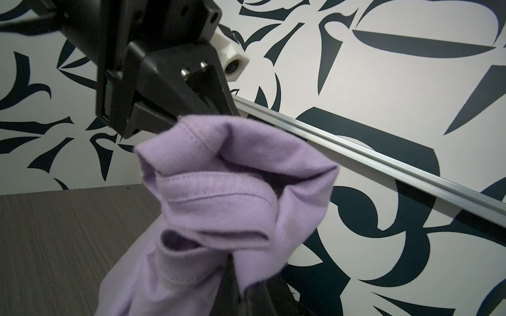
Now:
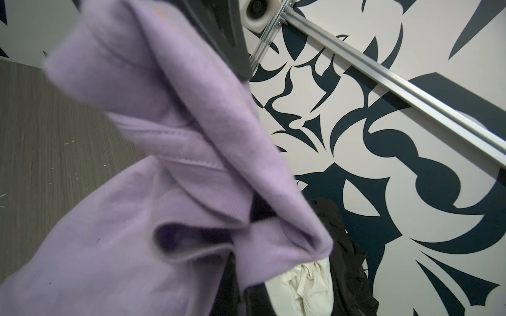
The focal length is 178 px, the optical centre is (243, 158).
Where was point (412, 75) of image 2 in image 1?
[298, 113]
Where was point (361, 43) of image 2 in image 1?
[251, 94]
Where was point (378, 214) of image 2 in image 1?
[321, 260]
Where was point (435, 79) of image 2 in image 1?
[315, 112]
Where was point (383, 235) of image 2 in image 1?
[334, 284]
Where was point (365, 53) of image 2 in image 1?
[256, 102]
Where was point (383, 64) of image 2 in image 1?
[273, 108]
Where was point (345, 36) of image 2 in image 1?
[237, 90]
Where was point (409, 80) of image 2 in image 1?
[297, 117]
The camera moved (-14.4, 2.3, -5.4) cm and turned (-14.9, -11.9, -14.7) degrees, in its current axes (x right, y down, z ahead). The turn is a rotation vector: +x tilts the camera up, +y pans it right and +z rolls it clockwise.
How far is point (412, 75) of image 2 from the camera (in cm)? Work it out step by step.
Same point in image 1: (298, 113)
Lens distortion: small, but non-square pixels can throw off triangulation
Depth by eye ≈ 41.9 cm
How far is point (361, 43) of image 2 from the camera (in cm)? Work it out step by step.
Same point in image 1: (251, 94)
Lens distortion: small, but non-square pixels can throw off triangulation
Depth by eye ≈ 48.5 cm
